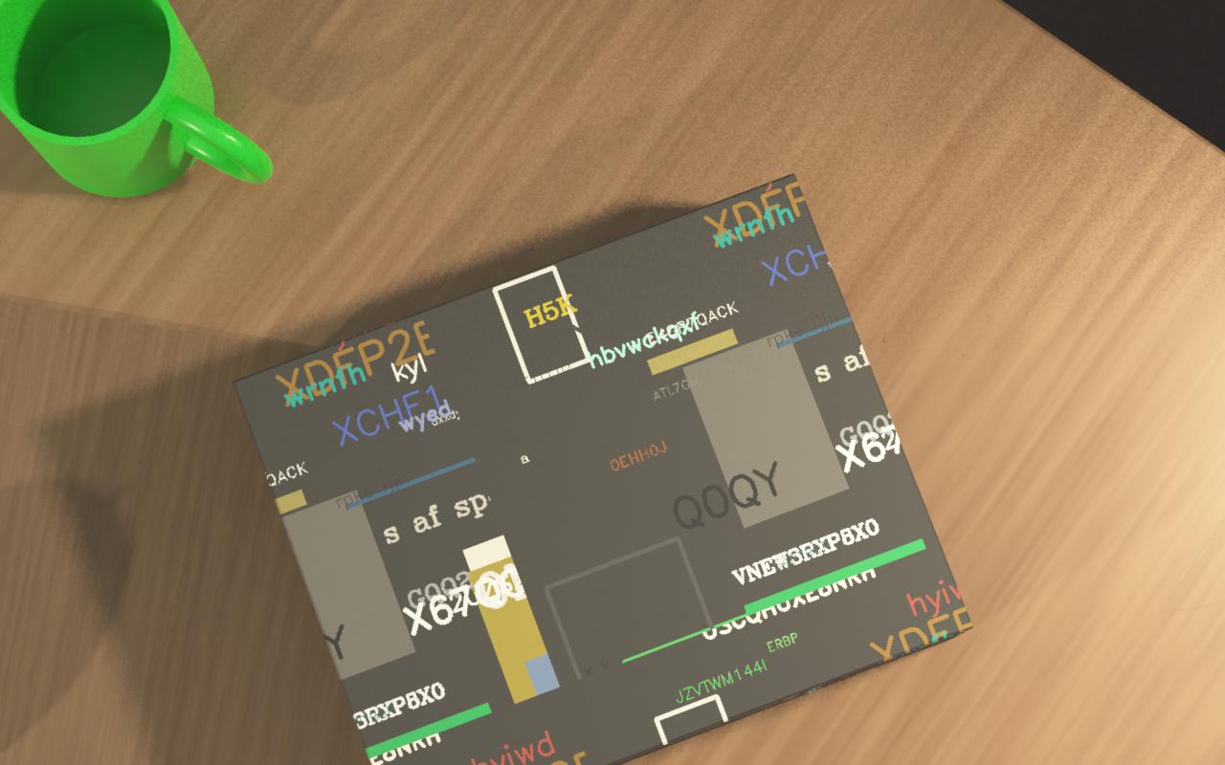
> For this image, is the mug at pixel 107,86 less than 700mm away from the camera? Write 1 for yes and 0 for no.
0
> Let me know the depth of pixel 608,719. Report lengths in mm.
1016mm.
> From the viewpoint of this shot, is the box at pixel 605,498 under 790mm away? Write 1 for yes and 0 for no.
0
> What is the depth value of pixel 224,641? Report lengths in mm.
1082mm.
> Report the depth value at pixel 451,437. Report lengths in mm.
1030mm.
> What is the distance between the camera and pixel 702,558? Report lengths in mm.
1024mm.
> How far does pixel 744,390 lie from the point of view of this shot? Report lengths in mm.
1032mm.
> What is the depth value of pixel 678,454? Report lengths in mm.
1029mm.
